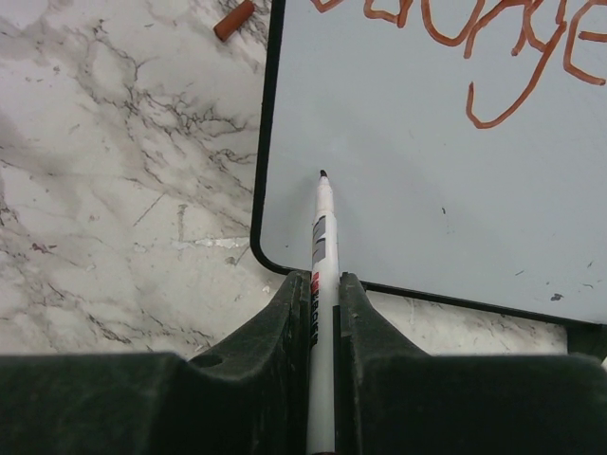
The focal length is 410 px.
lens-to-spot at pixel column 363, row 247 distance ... 22.9 cm.
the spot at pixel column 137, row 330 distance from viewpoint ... 25.5 cm.
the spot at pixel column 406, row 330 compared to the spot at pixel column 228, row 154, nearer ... The spot at pixel column 406, row 330.
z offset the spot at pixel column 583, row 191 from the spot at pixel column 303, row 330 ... 8.3 cm.
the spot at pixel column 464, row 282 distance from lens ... 23.1 cm.
